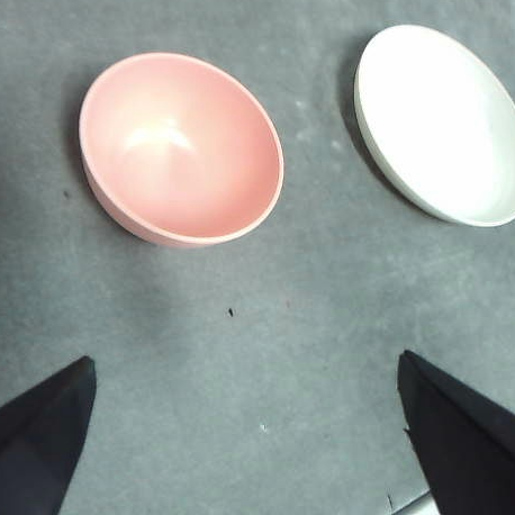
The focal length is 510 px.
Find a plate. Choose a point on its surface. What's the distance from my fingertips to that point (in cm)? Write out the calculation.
Where the fingertips would meet: at (253, 368), depth ≈ 12.3 cm
Plate: at (444, 122), depth ≈ 49.4 cm
Forward = object depth - fingertip depth = 49.4 - 12.3 = 37.1 cm
Right of the fingertips ≈ 18.7 cm
Down from the fingertips ≈ -14.9 cm
Straight-line distance = sqrt(forward^2 + right^2 + down^2) = sqrt(37.1^2 + 18.7^2 + (-14.9)^2) = 44.1 cm
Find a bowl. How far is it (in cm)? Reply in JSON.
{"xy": [182, 146], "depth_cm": 34.6}
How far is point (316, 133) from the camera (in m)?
0.417
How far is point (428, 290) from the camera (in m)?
0.410
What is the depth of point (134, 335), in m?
0.297
